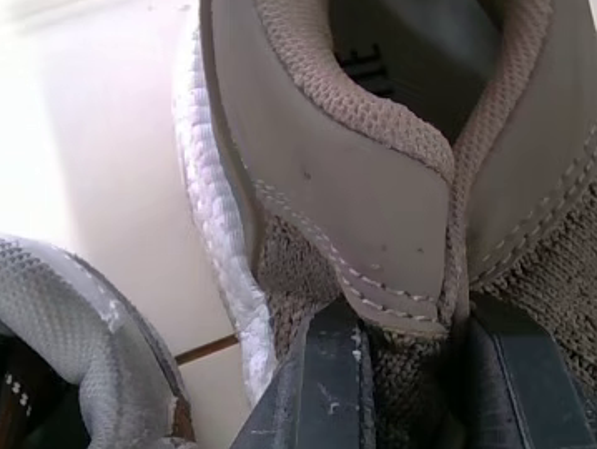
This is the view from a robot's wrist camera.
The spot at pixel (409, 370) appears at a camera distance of 79 millimeters.
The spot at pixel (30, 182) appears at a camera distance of 213 millimeters.
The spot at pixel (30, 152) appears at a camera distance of 217 millimeters.
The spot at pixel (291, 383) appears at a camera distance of 72 millimeters.
